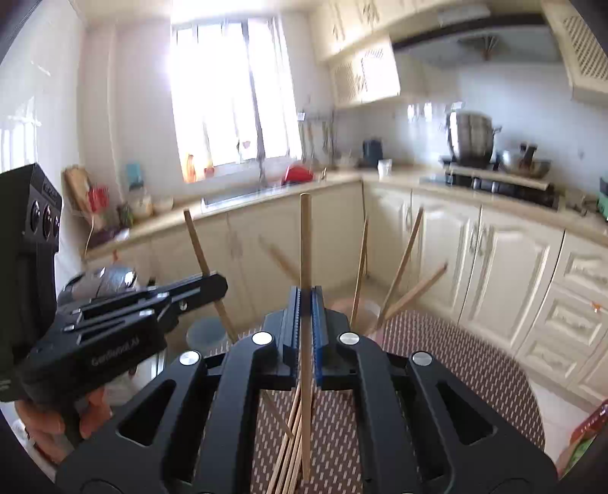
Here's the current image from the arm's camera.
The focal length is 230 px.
Query: Which has the larger depth value, the brown dotted mat at (456, 361) or point (246, 97)? Answer in JSON.
Result: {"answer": "point (246, 97)"}
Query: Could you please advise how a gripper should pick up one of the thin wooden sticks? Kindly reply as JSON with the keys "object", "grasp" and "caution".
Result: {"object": "thin wooden stick", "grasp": "close the jaws gently across the stick near its middle", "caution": "avoid squeezing too hard, as it could snap, and avoid knocking the other sticks"}
Query: Which has the larger distance to the camera, point (397, 106) or point (340, 113)? Answer in JSON.
Result: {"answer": "point (340, 113)"}
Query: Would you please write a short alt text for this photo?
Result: A black gripper among thin wooden sticks above a patterned surface in a bright kitchen with cream cabinets.
Query: Along the viewing direction, how far away is point (238, 113), in m? A rough figure will do. Answer in JSON.
Result: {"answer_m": 1.6}
Query: Which is nearer to the camera, would you say: point (235, 38) or point (384, 59)? Answer in JSON.
Result: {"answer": "point (384, 59)"}
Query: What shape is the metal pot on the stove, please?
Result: Roughly cylindrical
